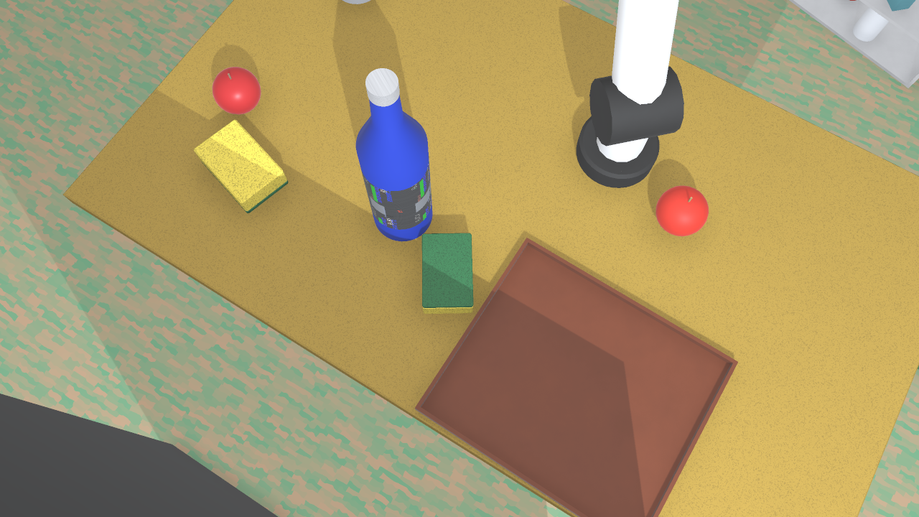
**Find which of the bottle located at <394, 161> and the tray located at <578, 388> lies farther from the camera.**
The tray is further.

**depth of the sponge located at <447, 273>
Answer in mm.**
Roughly 893 millimeters.

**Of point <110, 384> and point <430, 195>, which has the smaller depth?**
Pretty sure it's point <430, 195>.

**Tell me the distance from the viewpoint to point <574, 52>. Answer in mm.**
Somewhere near 1042 millimeters.

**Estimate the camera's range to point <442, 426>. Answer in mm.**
The depth is 857 millimeters.

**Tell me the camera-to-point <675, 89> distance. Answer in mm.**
Point <675, 89> sits about 838 millimeters away.

